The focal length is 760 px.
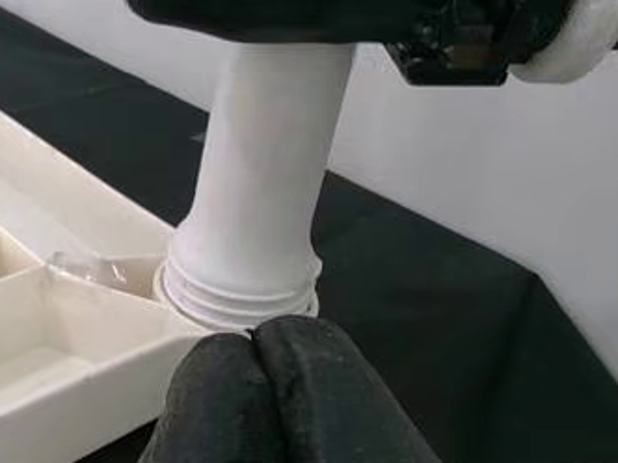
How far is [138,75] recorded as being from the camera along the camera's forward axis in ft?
1.73

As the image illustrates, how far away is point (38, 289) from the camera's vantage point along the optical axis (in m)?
0.25

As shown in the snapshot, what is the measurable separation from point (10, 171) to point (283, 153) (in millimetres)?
198

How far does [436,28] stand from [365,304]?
0.598ft

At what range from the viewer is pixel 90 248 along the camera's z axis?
32.9 centimetres

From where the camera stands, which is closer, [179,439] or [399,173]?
[179,439]

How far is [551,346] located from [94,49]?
1.224 feet

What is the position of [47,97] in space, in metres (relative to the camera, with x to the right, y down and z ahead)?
(-0.167, -0.086, 0.470)

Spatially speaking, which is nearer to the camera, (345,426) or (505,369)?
(345,426)

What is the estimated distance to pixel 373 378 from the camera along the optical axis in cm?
8.0

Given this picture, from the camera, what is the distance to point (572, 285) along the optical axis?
403 millimetres

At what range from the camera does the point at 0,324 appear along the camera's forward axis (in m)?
0.25

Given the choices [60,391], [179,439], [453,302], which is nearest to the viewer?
[179,439]

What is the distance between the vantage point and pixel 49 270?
0.25 metres

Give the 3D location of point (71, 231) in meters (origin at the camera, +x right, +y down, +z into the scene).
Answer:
(-0.109, 0.000, 0.337)

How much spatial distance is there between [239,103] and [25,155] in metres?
0.18

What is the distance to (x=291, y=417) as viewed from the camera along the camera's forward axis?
7.2cm

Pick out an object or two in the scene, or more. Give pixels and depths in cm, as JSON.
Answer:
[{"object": "corner socket", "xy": [242, 291], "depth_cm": 24.4}]
